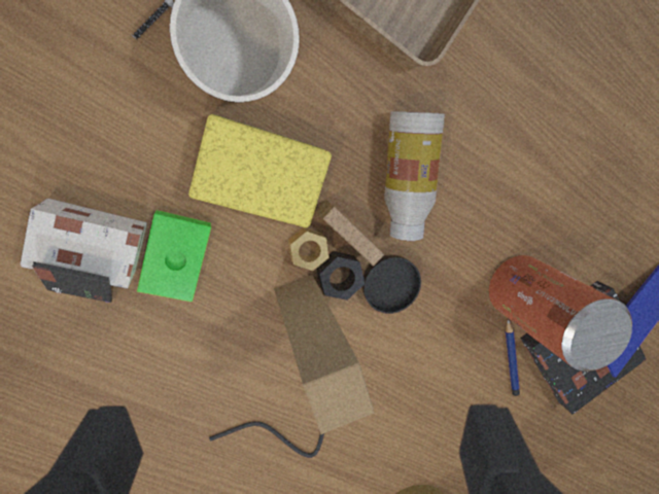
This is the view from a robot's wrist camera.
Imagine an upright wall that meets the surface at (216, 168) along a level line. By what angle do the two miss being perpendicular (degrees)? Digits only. 0
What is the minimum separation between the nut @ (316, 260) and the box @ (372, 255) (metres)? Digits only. 0.011
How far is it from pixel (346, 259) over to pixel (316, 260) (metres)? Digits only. 0.027
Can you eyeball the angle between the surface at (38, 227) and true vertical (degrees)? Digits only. 90
